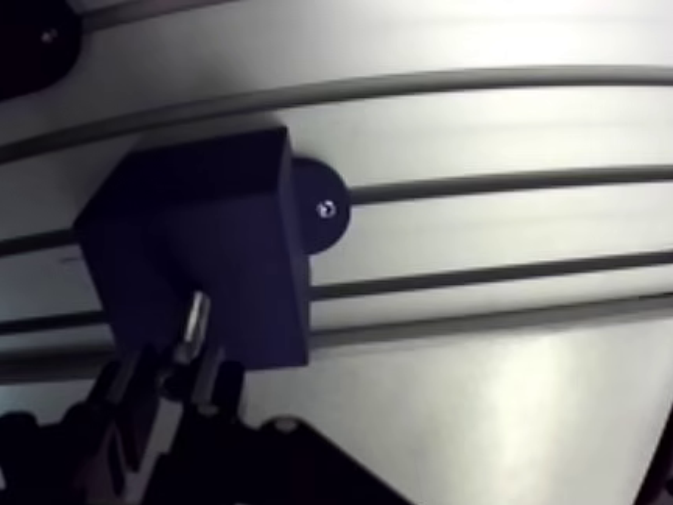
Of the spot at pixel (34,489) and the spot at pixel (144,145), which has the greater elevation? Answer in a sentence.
The spot at pixel (34,489) is higher.
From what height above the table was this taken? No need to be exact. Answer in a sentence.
It's 252 mm up.
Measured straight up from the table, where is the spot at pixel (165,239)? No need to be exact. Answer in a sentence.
It's 69 mm up.
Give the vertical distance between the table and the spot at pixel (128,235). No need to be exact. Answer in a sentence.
It's 70 mm up.
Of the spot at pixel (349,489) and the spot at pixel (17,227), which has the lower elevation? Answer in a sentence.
It's the spot at pixel (17,227).
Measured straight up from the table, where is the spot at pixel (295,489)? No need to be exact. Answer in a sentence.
It's 174 mm up.
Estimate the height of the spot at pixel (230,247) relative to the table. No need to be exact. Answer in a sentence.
It's 69 mm up.
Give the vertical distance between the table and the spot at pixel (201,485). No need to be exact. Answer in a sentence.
Its height is 182 mm.
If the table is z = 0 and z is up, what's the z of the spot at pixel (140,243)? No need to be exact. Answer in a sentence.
It's 70 mm up.
